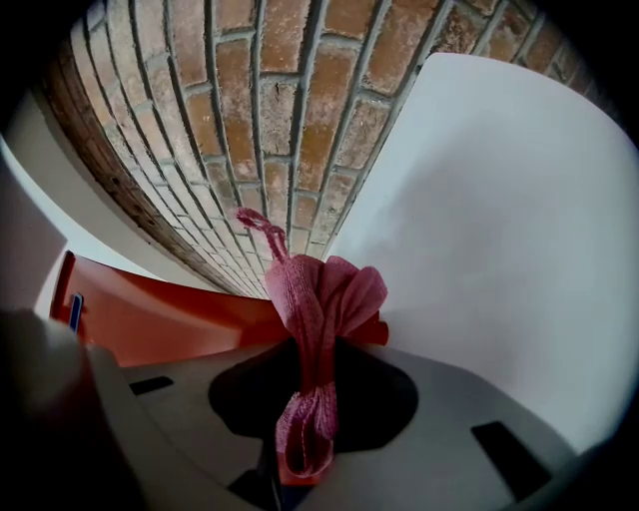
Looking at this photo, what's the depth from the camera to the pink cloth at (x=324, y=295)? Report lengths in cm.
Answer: I'd estimate 10 cm.
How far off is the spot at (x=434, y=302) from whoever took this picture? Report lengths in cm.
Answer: The spot at (x=434, y=302) sits about 9 cm away.
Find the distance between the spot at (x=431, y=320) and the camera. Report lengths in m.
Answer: It's 0.09 m away.
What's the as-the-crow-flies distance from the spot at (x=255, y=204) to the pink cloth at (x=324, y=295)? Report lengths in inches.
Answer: It's about 12 in.
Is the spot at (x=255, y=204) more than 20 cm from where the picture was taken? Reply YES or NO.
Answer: YES
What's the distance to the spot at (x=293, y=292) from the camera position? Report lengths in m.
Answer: The spot at (x=293, y=292) sits about 0.10 m away.
